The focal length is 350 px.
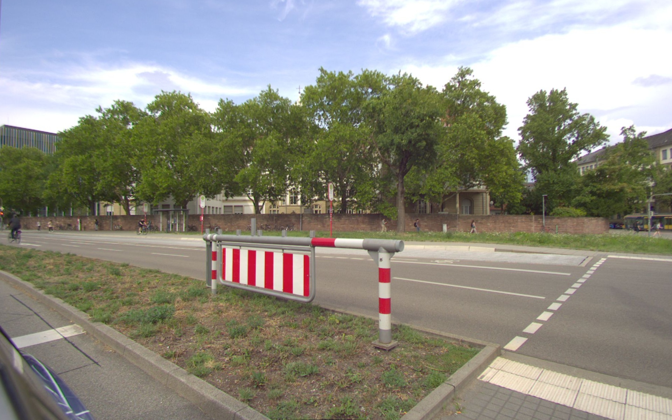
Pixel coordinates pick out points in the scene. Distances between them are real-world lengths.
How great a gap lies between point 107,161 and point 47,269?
38.9m

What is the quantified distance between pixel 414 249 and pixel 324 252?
4032 mm

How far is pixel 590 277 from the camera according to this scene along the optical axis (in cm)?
750

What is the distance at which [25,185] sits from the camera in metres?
65.7

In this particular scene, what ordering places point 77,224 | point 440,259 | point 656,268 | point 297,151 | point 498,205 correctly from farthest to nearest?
point 498,205 > point 77,224 > point 297,151 > point 440,259 > point 656,268

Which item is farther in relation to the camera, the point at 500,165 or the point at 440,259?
the point at 500,165

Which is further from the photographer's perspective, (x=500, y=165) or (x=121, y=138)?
(x=121, y=138)

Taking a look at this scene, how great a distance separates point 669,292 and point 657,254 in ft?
27.4

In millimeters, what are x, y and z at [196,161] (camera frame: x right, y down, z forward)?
(-14552, -4939, 37748)

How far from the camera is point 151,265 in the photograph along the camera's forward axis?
389 inches

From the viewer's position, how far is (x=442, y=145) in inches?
885

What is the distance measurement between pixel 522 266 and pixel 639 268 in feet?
8.86

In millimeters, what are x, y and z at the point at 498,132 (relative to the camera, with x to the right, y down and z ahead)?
(18489, -8177, 38579)

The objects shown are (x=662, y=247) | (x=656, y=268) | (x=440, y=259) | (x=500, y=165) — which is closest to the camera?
(x=656, y=268)

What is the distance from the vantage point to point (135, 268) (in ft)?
28.6

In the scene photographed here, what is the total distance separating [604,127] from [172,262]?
211ft

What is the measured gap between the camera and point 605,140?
175 feet

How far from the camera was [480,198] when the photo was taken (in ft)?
179

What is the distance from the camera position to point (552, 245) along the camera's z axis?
1491cm

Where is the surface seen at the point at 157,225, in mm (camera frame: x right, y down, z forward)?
(-23919, 2304, 48129)

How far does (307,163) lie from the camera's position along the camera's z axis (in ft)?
133

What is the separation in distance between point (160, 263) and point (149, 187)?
33.4 metres
